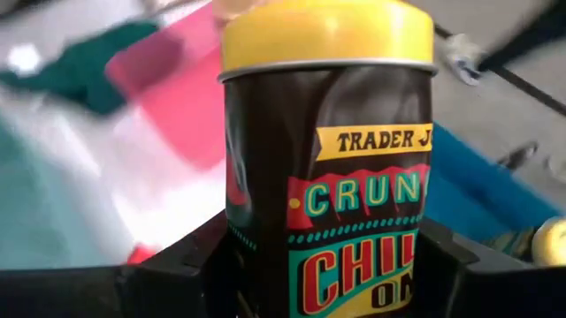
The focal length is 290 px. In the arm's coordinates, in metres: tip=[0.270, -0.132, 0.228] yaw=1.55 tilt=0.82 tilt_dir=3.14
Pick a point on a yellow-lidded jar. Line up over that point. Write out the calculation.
Yellow-lidded jar: at (329, 159)
Where the gripper would land: (317, 208)
Error right in the image ≈ -0.002 m
Error up in the image ≈ -0.006 m, after correcting for the viewing angle (in raw pixels, the point is above the landing spot)
Image right, in the arm's axes = (cos(yaw), sin(yaw)) = (cos(1.55), sin(1.55)) = (0.021, 1.000)
Image up, in the arm's axes = (-sin(yaw), cos(yaw)) = (-1.000, 0.021)
Move = error right × image right + error up × image up = -0.002 × (0.021, 1.000) + (-0.006) × (-1.000, 0.021) = (0.006, -0.002) m
New position = tip + move = (0.270, -0.132) + (0.006, -0.002) = (0.276, -0.134) m
Distance to move = √(0.006² + (-0.002)²) = 0.006 m
Lined up already (within 0.02 m)? 0.006 < 0.02, so yes
